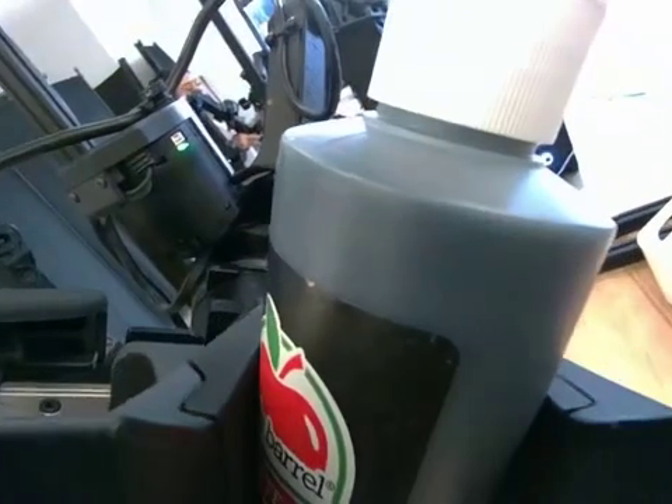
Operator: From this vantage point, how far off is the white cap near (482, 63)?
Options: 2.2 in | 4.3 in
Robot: 2.2 in
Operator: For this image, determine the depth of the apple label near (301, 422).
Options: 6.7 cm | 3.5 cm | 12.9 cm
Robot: 6.7 cm
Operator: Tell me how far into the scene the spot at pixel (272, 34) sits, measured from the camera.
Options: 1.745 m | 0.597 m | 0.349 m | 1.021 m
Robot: 0.349 m
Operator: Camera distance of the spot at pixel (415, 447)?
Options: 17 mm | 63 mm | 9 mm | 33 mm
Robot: 63 mm
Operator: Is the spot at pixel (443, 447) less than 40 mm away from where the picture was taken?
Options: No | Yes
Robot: No
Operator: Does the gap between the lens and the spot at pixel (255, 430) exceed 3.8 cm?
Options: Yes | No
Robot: Yes
